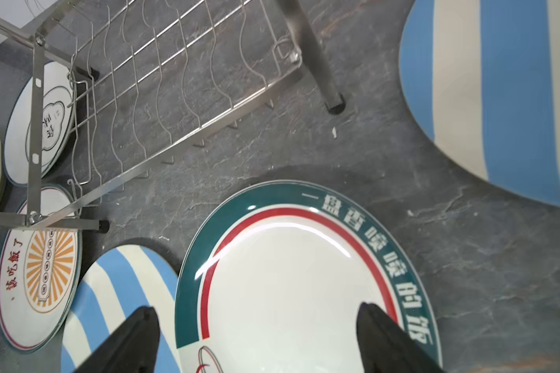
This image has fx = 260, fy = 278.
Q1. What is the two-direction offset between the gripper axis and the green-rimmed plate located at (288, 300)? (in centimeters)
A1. Right: 2.8cm, down: 10.2cm.

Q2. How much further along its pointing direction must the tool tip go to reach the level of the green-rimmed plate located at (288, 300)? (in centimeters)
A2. 8.5cm.

